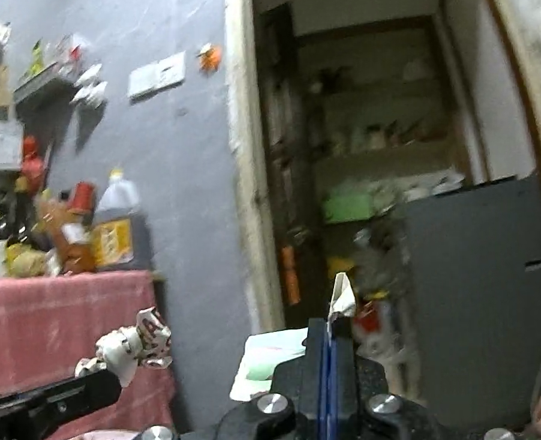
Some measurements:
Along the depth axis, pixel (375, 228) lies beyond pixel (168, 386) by 93.1 centimeters.
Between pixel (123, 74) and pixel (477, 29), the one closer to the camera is pixel (123, 74).
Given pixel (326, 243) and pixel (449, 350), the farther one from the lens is pixel (326, 243).
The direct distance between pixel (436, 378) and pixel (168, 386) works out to 77.4 centimeters.
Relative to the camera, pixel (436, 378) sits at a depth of 96.3 centimeters.
